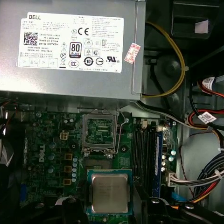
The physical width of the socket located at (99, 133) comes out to 2 inches.
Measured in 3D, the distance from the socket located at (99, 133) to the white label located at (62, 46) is 6 inches.
